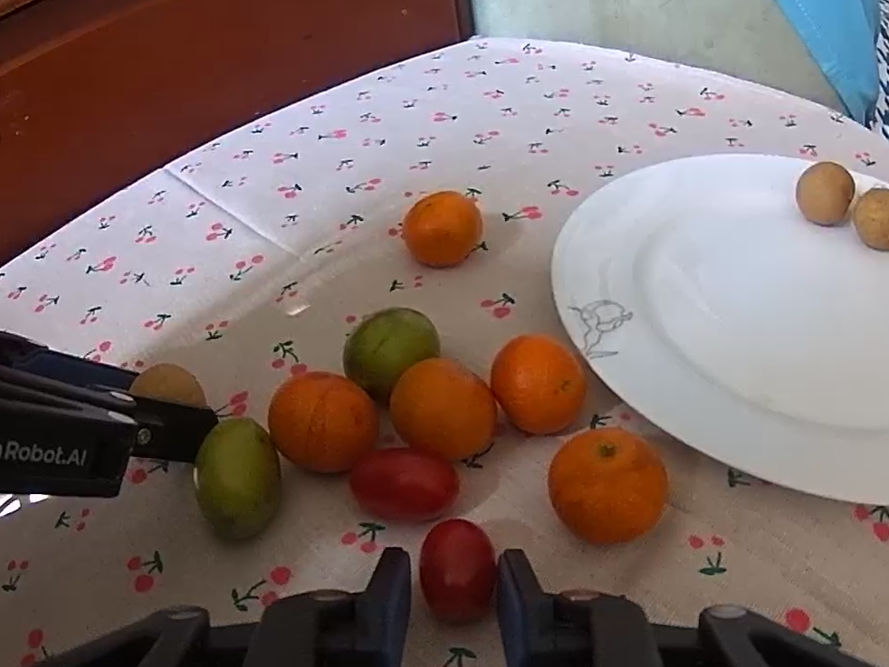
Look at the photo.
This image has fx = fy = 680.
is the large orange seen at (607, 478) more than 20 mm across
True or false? true
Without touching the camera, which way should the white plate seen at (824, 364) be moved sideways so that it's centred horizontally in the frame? left
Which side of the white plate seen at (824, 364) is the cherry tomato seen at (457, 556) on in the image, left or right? left
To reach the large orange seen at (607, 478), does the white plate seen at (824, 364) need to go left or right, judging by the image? left
